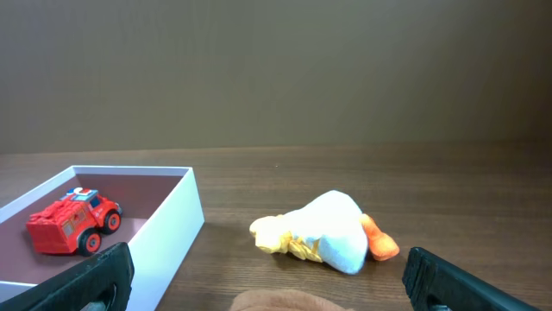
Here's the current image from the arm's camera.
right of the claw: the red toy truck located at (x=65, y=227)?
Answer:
no
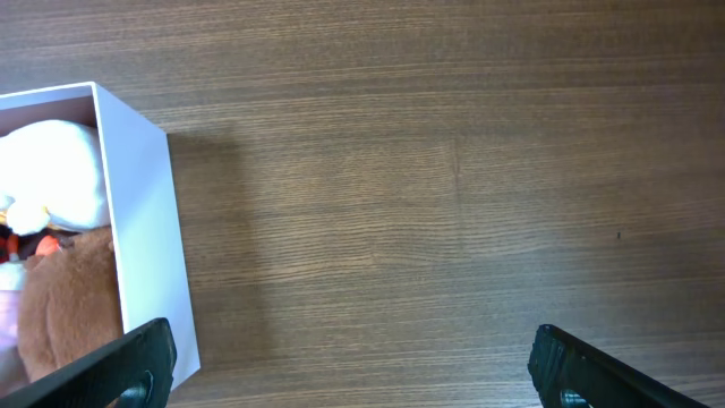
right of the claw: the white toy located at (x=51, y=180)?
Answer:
no
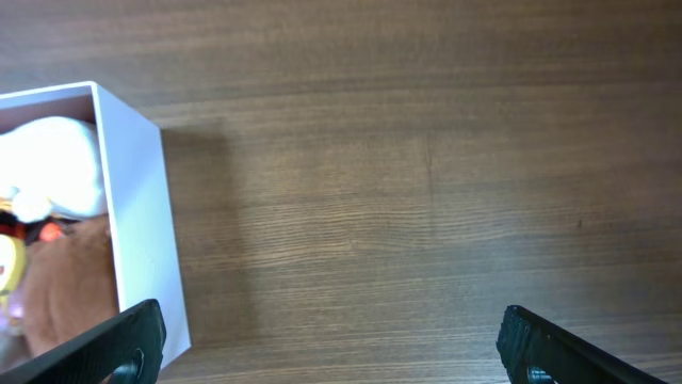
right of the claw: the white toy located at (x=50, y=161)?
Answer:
no
